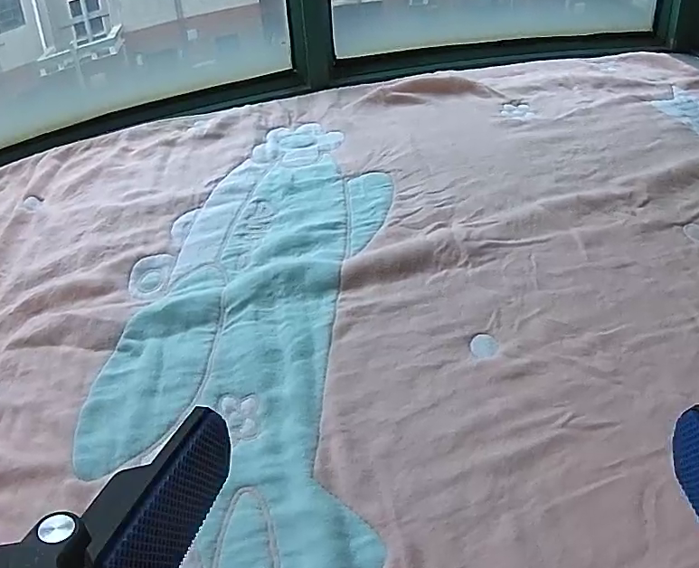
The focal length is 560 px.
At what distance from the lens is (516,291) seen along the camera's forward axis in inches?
15.69

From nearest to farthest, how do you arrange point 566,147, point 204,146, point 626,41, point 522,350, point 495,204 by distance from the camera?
point 522,350, point 495,204, point 566,147, point 204,146, point 626,41

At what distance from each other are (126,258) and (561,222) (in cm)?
38.8

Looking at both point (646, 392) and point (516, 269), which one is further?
point (516, 269)

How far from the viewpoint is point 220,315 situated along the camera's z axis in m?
0.42

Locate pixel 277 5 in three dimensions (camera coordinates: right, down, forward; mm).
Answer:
(-106, -358, 662)

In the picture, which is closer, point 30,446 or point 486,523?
point 486,523

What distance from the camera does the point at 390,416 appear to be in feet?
1.09

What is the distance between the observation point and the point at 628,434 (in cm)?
29.5

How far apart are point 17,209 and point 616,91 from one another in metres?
0.76

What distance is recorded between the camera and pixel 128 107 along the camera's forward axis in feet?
2.32

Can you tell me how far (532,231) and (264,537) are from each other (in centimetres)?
31.7

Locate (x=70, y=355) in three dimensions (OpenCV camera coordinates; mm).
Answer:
(-222, 58, 400)

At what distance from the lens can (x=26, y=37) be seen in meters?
0.60

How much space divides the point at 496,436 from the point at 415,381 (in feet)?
0.21

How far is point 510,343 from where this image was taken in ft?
1.19

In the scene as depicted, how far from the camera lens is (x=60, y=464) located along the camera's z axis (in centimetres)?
32.6

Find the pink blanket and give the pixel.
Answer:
(540,293)
